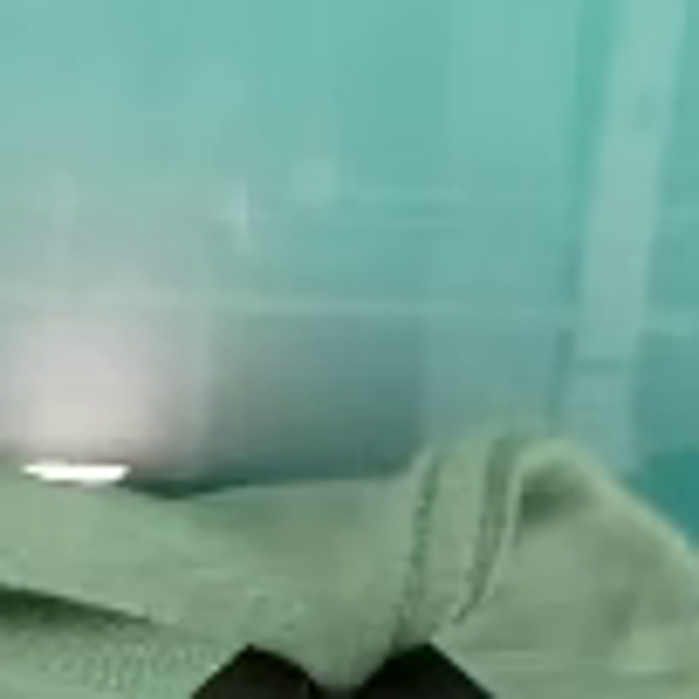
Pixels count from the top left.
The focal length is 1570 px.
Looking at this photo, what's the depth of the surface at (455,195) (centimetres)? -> 33.5 centimetres
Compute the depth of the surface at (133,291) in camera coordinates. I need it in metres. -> 0.336 metres
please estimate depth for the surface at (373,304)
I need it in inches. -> 13.0 inches
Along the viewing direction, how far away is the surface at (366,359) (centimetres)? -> 32.6 centimetres
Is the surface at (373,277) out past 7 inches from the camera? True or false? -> true
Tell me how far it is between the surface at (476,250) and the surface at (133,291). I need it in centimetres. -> 7.3 centimetres
